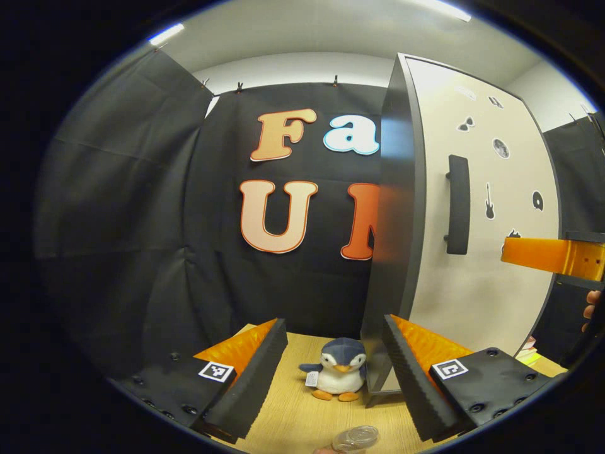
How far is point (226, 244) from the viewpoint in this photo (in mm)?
836

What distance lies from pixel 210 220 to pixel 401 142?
31.93 inches

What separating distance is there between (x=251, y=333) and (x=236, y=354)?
30 mm

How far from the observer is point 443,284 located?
0.21 meters

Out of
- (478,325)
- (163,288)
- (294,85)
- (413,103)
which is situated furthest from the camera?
(294,85)

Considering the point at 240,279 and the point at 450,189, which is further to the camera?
the point at 240,279

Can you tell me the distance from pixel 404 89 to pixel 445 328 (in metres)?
0.47

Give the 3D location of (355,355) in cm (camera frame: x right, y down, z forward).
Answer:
(9.9, 30.3, 32.5)

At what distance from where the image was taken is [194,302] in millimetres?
781

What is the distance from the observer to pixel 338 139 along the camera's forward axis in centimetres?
78.1

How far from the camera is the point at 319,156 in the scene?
2.549 feet

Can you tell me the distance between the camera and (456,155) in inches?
8.30

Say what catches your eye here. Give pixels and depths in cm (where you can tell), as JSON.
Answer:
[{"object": "wooden table", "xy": [295, 416]}, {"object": "cabinet", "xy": [399, 252], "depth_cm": 29.8}, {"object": "clear round coaster", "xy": [357, 437]}, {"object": "plush penguin", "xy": [338, 377], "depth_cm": 33.2}, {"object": "dark handle", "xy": [457, 205], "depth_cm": 20.8}]

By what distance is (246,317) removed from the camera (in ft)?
2.62

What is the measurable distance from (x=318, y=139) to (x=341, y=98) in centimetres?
32.6

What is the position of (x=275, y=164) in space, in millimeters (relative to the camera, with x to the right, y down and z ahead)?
(-122, -300, 814)

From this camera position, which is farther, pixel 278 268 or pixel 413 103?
pixel 278 268

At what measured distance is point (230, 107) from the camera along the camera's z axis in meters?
0.88
